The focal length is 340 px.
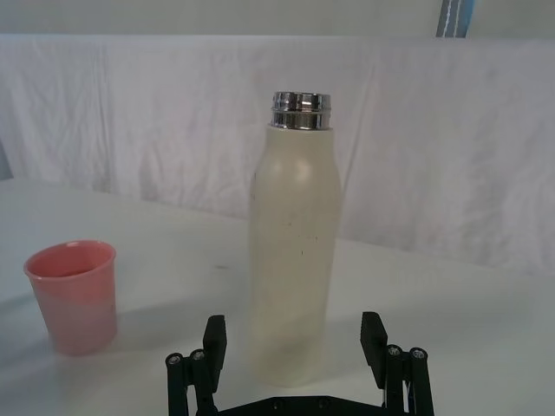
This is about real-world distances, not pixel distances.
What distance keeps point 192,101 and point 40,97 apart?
41.4 centimetres

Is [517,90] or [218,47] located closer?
[517,90]

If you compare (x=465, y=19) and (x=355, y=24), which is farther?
(x=355, y=24)

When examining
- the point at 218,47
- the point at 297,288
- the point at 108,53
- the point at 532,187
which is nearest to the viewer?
the point at 297,288

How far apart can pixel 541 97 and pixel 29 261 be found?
61.8 centimetres

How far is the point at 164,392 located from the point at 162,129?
550mm

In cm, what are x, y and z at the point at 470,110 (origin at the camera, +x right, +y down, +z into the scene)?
(27.4, -14.9, 49.0)

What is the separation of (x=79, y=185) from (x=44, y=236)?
0.354 metres

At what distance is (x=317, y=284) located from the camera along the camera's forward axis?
264 millimetres

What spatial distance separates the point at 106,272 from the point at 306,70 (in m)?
0.439

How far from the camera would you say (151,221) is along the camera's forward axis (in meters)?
0.595

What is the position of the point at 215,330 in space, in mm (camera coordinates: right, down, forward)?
(-30, 54, 158)

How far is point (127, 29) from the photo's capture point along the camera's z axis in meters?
0.883

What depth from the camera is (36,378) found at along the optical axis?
27.1 centimetres

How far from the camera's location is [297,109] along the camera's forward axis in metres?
0.229

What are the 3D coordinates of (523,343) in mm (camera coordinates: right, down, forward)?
(245, 132, 342)

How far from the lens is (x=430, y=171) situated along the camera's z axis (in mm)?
533

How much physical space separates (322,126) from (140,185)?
0.623 m

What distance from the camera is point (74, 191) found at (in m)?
0.719

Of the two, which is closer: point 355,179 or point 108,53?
point 355,179

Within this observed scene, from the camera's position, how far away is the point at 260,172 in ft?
0.792

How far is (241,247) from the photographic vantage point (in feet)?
1.700

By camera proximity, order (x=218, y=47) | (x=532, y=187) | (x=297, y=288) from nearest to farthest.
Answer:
1. (x=297, y=288)
2. (x=532, y=187)
3. (x=218, y=47)
